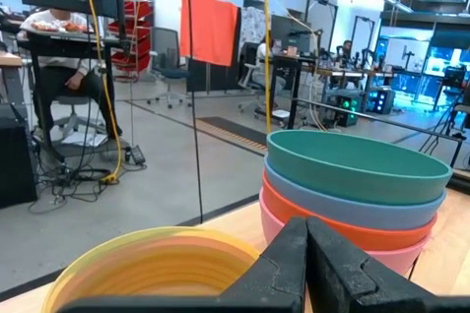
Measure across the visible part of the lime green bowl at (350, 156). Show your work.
True span ≈ 13.1 cm
Edge pixels: (268, 151), (444, 186)
Span in the image = √((444 − 268)² + (186 − 151)²) = 179 px
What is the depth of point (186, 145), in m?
3.15
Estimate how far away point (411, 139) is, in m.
4.30
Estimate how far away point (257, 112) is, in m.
4.53
